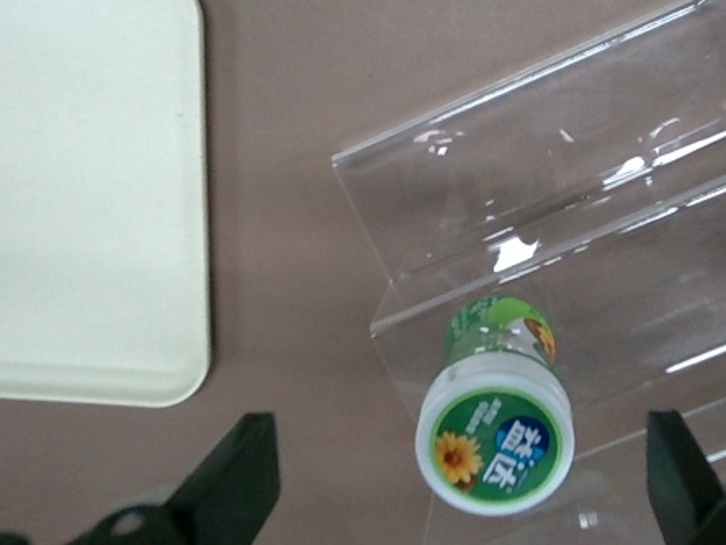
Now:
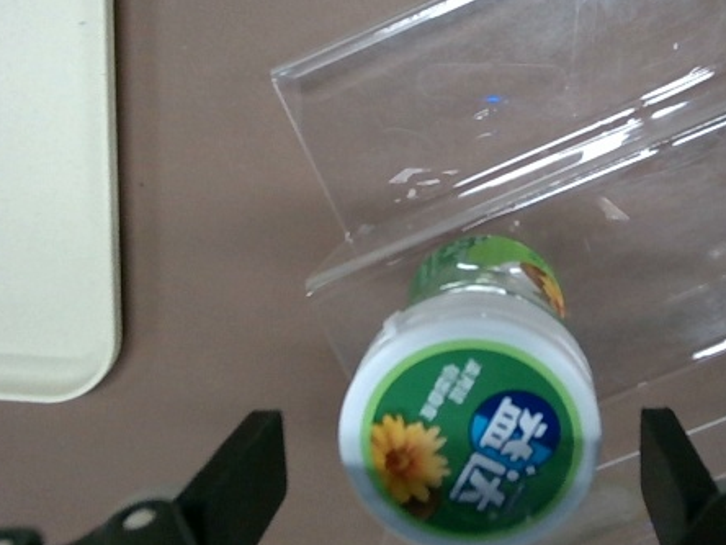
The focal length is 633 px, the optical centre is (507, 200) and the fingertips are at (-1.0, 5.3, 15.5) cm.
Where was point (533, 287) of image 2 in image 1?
[533, 339]
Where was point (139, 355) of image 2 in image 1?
[225, 369]
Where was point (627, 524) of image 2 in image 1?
[597, 495]
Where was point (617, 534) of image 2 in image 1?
[590, 501]
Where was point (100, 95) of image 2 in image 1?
[194, 171]
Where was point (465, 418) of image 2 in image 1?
[492, 432]
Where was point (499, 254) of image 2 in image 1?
[509, 313]
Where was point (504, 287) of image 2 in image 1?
[513, 346]
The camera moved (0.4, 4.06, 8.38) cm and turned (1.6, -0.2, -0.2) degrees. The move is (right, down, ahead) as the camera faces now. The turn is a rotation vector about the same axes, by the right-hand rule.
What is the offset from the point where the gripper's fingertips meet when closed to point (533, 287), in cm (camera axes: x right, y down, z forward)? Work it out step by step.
Match in image 1: (533, 339)
Lens distortion: small
Without the rotation = (533, 339) rotated by (-1.6, 0.2, 0.2) degrees = (535, 358)
Parallax in y = 358 - 287 = 71 px
Pixels from centre = 358 - 200 = 158 px
Depth = (focal length · move down - pixels from centre · move ahead) / parallax = (633 · 4.06 - 158 · 8.38) / 71 = (2569.98 - 1324.04) / 71 = 1245.94 / 71 = 17.5 cm
Right of the camera = (x - centre x) · depth / focal length = (533 - 507) · 17.5 / 633 = 0.7 cm
Down from the camera = (y - centre y) · depth / focal length = (287 - 200) · 17.5 / 633 = 2.4 cm
From the fingertips = (right, down, depth) - fingertips = (0.7, 2.4, 17.5) - (-1.0, 5.3, 15.5) = (1.7, -2.9, 2.0) cm
Would the fingertips close on that exact spot? no
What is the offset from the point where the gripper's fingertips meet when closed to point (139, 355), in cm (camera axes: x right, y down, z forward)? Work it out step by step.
Match in image 1: (225, 369)
Lens distortion: small
Without the rotation = (225, 369) rotated by (-1.6, 0.2, 0.2) degrees = (225, 387)
Parallax in x = 225 - 139 = 86 px
Pixels from centre = 225 - 507 = -282 px
Depth = (focal length · move right - pixels from centre · move ahead) / parallax = (633 · 0.4 - (-282) · 8.38) / 86 = (253.2 - (-2363.16)) / 86 = 2616.36 / 86 = 30.4 cm
Right of the camera ≈ -17.9 cm
Down from the camera ≈ 7.5 cm
From the fingertips = (right, down, depth) - fingertips = (-17.9, 7.5, 30.4) - (-1.0, 5.3, 15.5) = (-16.9, 2.2, 14.9) cm
Would the fingertips close on that exact spot? no
